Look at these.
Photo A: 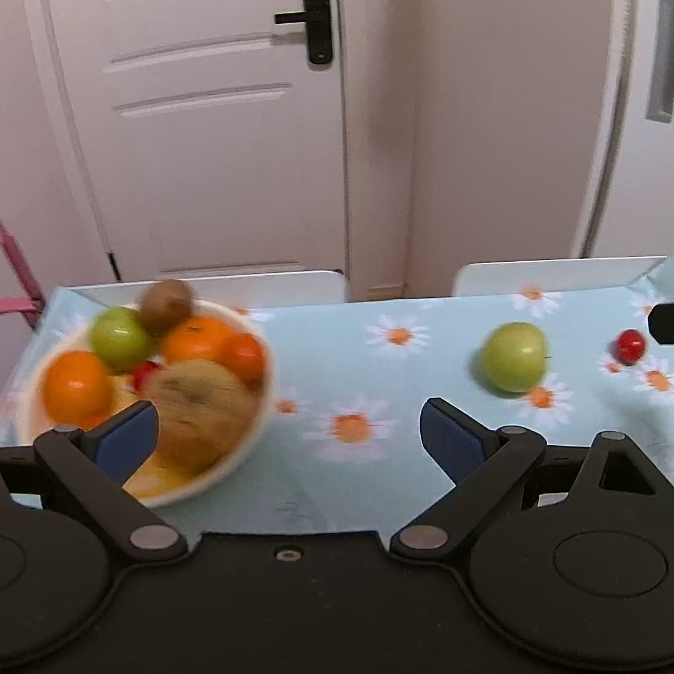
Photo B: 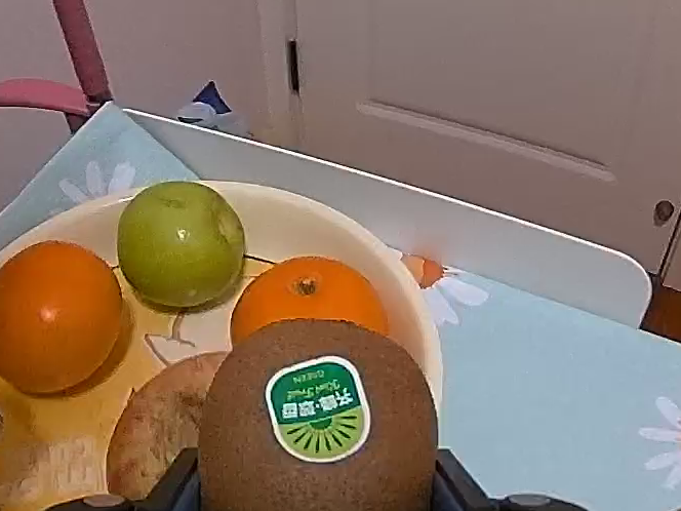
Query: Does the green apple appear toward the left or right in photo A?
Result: left
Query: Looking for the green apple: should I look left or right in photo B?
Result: left
